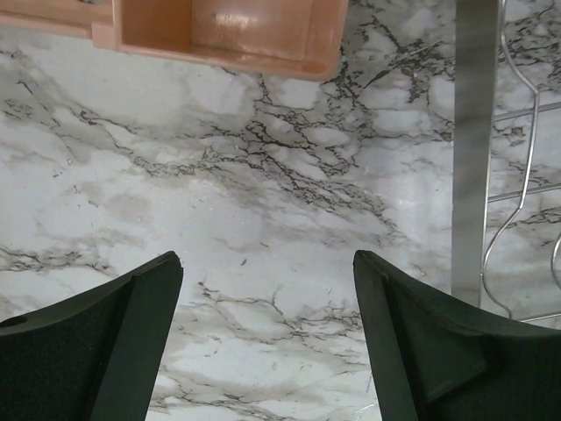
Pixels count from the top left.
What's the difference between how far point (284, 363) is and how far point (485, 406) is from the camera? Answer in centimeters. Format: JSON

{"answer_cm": 21.9}

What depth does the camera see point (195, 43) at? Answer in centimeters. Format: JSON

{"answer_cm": 17.6}

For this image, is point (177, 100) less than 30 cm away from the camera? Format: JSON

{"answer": true}

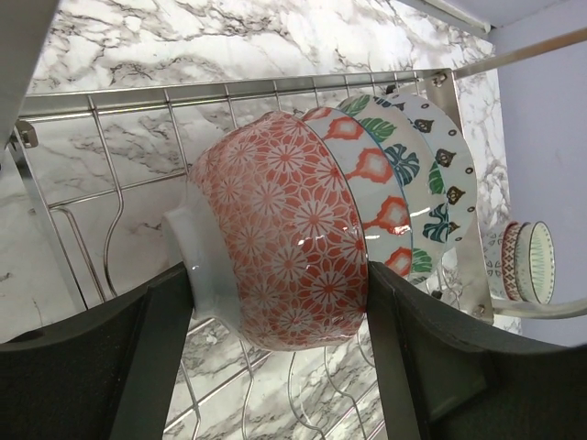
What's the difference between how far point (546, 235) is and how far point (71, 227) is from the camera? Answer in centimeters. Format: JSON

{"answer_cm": 32.1}

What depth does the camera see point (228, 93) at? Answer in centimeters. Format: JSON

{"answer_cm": 26.7}

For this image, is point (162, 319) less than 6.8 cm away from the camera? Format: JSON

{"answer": false}

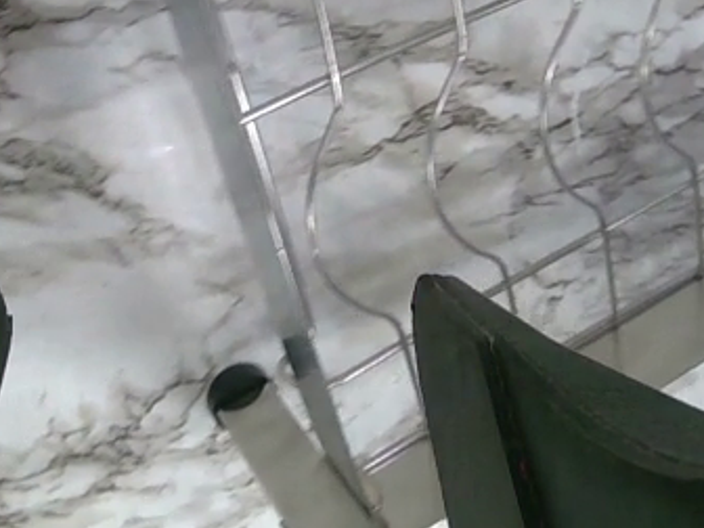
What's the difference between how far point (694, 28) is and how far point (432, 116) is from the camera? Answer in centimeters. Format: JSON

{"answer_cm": 4.3}

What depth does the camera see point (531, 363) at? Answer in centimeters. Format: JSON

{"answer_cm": 10.4}

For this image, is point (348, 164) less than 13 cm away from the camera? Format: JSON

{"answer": false}

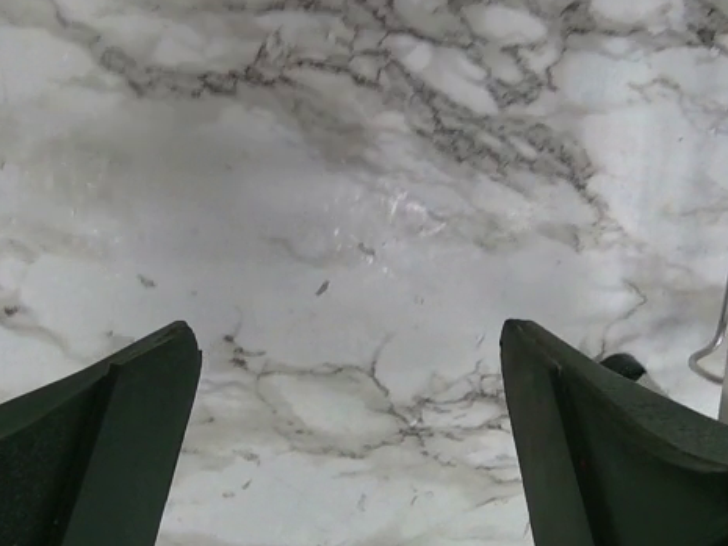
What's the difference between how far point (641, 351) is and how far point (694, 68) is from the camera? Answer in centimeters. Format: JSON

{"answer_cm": 5.3}

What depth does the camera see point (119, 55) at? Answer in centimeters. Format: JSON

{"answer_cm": 16.2}

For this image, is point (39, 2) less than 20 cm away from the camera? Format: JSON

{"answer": true}

